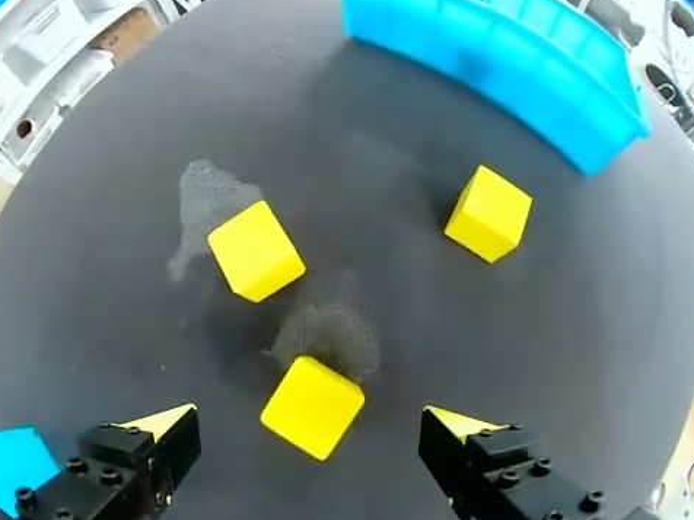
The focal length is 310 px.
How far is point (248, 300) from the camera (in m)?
0.150
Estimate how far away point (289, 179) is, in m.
0.159
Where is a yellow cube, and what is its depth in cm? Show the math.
Location: (312, 407)
Endpoints: (278, 384), (347, 429)
Span in the image = √((347 − 278)² + (429 − 384)²) = 82 px
Actual span ≈ 3.1 cm
Distance from the camera = focal length × actual span / span in the image = 310 × 3.1 / 82 = 11.7 cm
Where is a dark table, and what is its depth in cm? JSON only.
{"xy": [381, 131], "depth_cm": 16.0}
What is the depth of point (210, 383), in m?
0.144
